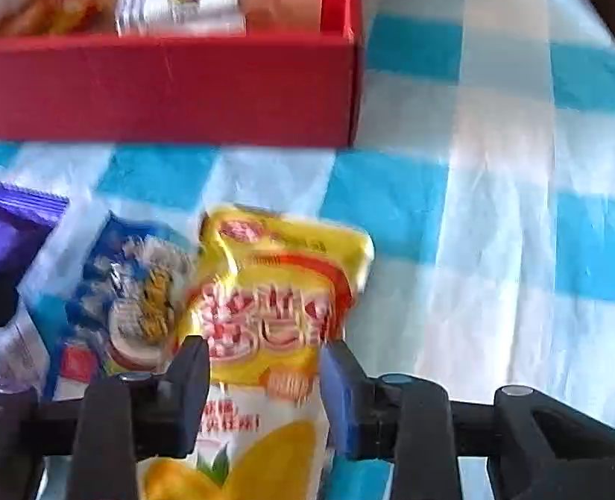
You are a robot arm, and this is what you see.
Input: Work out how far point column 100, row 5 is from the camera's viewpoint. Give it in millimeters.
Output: About 327 mm.
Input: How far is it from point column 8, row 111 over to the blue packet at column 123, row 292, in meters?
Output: My estimate is 0.124 m.
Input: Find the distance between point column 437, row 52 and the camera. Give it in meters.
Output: 0.298 m.
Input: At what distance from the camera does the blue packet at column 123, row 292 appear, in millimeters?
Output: Roughly 208 mm.
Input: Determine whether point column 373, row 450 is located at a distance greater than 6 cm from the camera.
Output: yes
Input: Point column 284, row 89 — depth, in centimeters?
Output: Depth: 23.0 cm.
